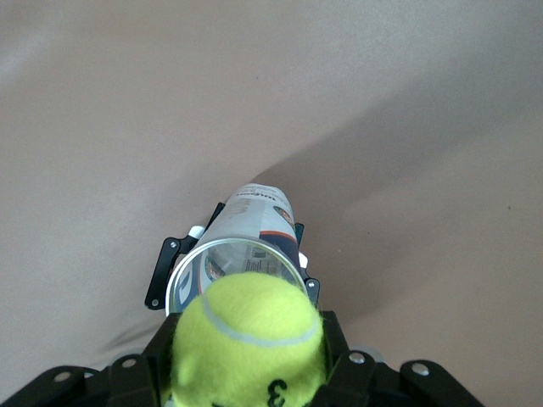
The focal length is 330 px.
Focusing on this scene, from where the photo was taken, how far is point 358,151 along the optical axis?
1.167 ft

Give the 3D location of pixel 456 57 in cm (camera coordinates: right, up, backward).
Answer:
(18.4, 14.8, -32.6)

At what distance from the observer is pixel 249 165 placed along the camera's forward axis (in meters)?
0.37

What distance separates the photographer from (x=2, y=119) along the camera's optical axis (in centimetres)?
36.5

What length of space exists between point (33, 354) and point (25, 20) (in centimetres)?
41.4

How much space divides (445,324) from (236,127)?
34.8 centimetres

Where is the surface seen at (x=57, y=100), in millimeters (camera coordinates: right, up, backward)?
(-237, 115, -357)

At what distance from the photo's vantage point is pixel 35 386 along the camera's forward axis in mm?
98

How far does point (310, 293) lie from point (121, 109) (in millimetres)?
286

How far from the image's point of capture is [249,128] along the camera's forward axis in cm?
35.6

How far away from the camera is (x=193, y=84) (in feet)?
1.14

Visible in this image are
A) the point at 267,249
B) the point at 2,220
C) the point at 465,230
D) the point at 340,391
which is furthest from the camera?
the point at 2,220

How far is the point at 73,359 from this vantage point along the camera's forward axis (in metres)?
0.45

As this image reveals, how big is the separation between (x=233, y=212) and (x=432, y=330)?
1.068ft

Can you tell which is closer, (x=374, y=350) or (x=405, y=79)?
(x=405, y=79)

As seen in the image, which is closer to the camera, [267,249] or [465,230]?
[267,249]

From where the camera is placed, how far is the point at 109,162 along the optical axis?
37.1 cm

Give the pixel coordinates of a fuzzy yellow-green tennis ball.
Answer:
[248,337]

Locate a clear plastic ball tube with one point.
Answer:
(239, 254)
